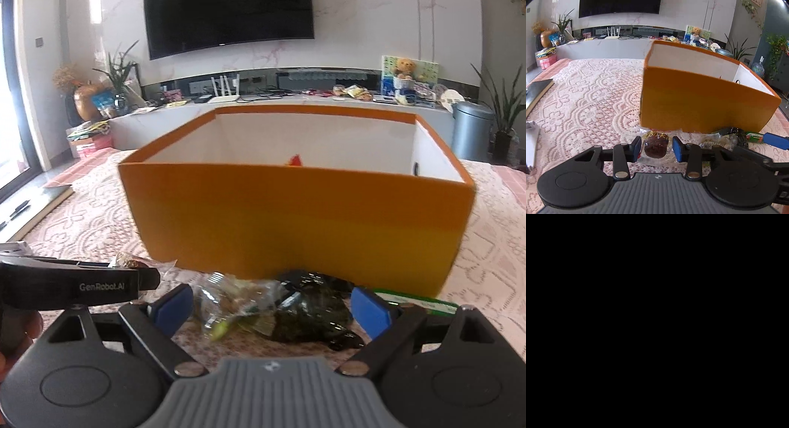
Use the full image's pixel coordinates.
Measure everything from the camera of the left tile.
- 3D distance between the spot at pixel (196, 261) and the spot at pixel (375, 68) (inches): 69.8
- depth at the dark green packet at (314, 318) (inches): 7.4
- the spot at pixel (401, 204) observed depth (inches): 6.7
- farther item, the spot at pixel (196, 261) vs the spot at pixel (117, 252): spot at pixel (117, 252)
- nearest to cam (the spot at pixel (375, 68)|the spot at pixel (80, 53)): spot at pixel (375, 68)
